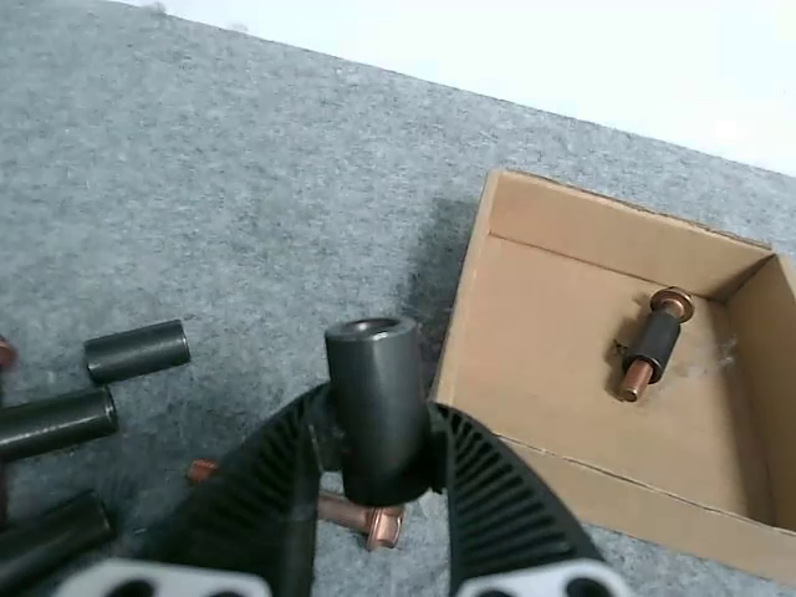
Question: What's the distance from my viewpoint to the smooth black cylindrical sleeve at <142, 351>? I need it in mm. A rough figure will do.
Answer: 206

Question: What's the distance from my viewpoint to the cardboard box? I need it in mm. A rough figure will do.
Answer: 230

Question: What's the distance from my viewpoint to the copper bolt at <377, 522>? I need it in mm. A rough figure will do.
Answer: 188

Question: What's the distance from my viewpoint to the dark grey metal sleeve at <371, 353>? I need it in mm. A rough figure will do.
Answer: 107

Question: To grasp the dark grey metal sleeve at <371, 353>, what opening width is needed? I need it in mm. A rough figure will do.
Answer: 18

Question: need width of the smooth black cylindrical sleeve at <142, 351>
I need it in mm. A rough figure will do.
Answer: 16

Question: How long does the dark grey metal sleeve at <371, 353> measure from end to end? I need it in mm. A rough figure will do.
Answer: 38

